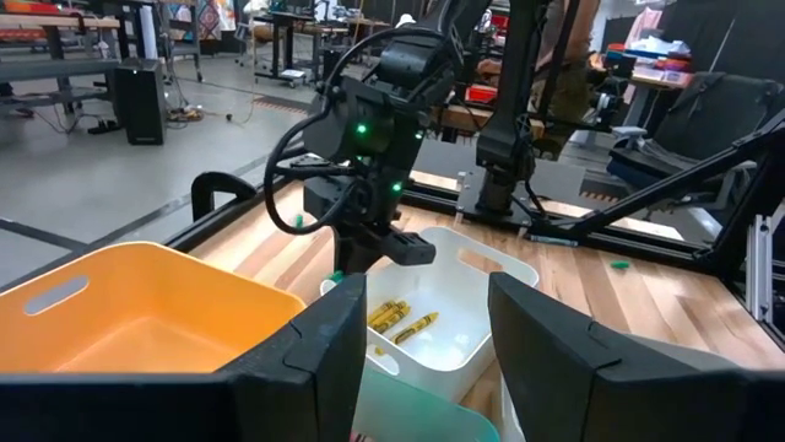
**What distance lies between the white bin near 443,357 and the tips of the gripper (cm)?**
31.1

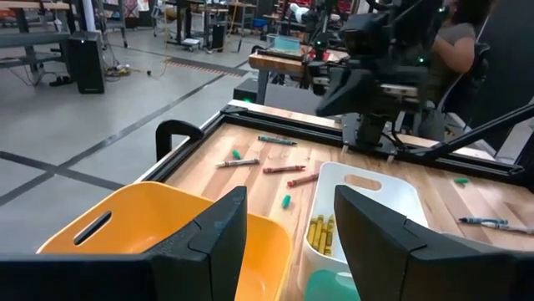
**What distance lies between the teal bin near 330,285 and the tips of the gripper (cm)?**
19.7

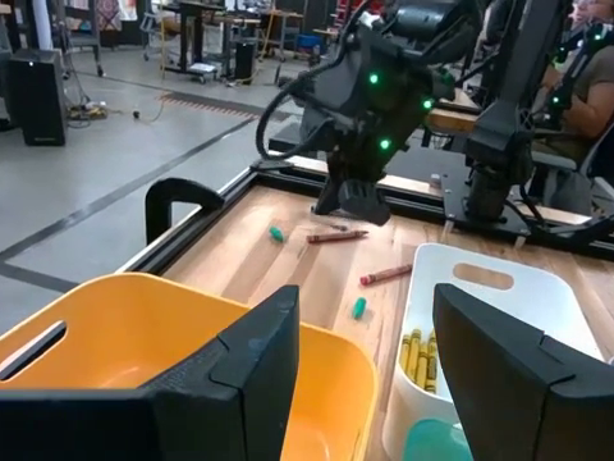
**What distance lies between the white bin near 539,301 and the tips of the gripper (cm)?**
33.5

